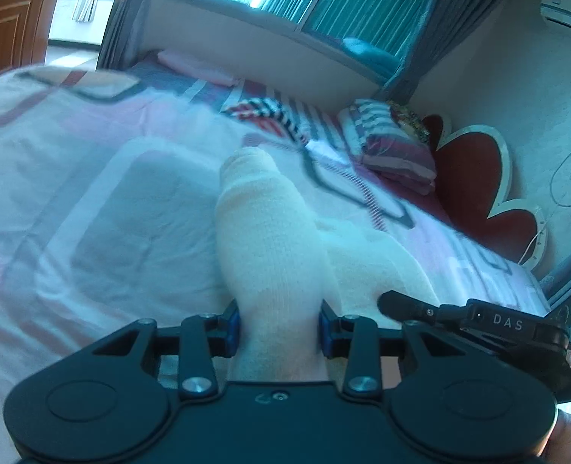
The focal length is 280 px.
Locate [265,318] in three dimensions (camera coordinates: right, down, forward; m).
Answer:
(-0.009, 0.040, 0.125)

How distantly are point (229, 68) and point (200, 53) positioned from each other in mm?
225

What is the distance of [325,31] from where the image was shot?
175.7cm

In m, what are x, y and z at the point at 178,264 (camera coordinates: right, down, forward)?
(-0.088, 0.027, 0.220)

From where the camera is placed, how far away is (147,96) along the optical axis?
0.385 meters

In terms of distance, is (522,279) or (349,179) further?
(522,279)

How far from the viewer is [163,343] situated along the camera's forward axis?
87 millimetres

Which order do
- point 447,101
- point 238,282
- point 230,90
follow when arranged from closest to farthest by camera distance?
1. point 238,282
2. point 230,90
3. point 447,101

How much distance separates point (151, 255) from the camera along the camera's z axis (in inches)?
8.35

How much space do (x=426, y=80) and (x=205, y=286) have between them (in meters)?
2.183

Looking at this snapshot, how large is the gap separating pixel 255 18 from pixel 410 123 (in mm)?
1172

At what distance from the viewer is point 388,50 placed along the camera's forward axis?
6.010 ft

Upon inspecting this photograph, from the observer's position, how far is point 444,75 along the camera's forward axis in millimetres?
1650

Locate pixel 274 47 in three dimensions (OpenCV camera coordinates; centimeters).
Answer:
(-6.9, -119.1, 154.1)

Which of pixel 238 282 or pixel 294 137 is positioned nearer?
pixel 238 282

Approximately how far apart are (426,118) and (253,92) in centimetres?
131.0

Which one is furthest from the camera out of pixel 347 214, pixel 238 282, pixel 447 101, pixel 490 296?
pixel 447 101

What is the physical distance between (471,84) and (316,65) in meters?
1.186

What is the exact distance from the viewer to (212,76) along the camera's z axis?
1363 mm

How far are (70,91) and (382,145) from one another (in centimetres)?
140.1

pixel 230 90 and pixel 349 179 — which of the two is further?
pixel 230 90

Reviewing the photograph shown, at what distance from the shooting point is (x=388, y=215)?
0.488 m

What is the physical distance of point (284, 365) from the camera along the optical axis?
11.6 cm
